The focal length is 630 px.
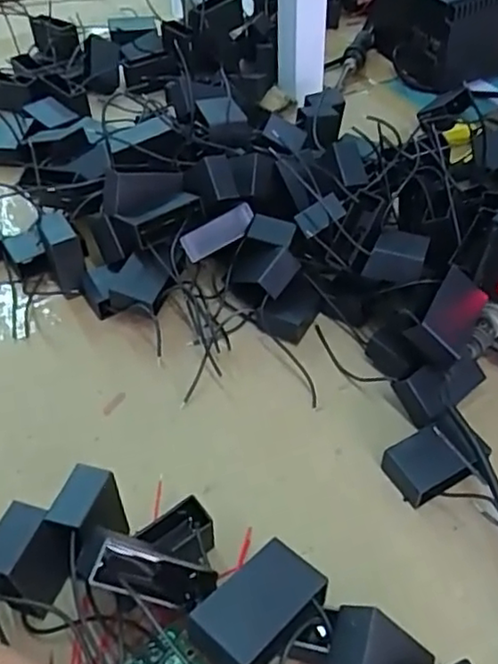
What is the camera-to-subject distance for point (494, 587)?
28.7 centimetres

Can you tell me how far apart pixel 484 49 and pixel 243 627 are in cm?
56.8

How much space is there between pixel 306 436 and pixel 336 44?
0.501 metres

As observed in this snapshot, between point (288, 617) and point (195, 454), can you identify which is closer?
point (288, 617)

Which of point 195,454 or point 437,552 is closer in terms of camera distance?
point 437,552

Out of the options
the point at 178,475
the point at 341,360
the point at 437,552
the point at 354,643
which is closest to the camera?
the point at 354,643

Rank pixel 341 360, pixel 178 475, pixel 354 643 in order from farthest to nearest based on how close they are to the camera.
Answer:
pixel 341 360, pixel 178 475, pixel 354 643

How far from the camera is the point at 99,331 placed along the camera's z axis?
405 mm

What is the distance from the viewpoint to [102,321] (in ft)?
1.343

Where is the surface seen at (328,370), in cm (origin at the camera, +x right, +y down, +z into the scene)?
(4.7, 2.3, 37.3)

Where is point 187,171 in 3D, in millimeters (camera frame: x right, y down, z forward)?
(-39, -104, 412)

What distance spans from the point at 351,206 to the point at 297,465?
15.5 cm

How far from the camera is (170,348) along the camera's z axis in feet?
1.283

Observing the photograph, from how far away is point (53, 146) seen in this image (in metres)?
0.496

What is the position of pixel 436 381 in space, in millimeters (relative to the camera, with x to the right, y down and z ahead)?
(99, 26, 327)

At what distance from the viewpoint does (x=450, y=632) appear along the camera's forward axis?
0.903 feet

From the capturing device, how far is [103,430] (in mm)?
352

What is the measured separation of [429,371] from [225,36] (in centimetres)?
39.9

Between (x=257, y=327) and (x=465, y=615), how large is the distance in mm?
200

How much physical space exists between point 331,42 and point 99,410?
0.506 meters

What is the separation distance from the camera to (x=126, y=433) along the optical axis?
350 millimetres

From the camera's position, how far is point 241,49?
0.607 meters

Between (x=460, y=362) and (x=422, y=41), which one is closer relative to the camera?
(x=460, y=362)
